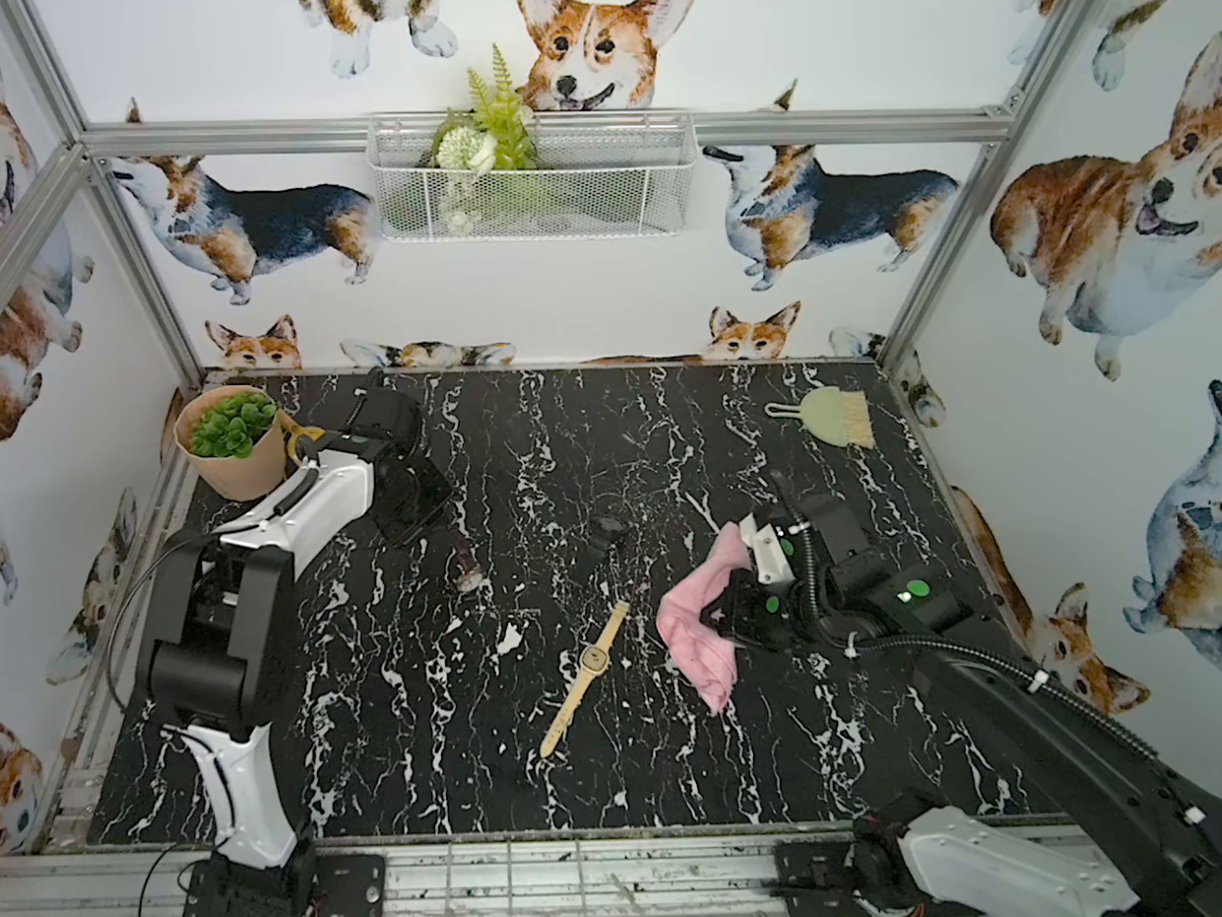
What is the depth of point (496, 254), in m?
1.124
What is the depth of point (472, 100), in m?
0.812
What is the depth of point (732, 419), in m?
1.175
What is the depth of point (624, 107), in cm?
95.0
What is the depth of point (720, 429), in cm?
115.9
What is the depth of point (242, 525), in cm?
55.7
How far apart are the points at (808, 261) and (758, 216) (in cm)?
12.7
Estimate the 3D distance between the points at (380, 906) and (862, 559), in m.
0.584
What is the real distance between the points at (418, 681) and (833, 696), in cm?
50.2
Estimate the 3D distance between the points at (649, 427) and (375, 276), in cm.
48.8
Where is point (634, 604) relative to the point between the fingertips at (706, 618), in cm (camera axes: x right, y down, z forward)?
-5.2, 2.3, 16.3
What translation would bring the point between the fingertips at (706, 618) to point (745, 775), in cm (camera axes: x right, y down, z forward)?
5.2, 18.5, 2.9
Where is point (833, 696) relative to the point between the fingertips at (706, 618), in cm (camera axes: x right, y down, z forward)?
17.4, 11.5, 8.0
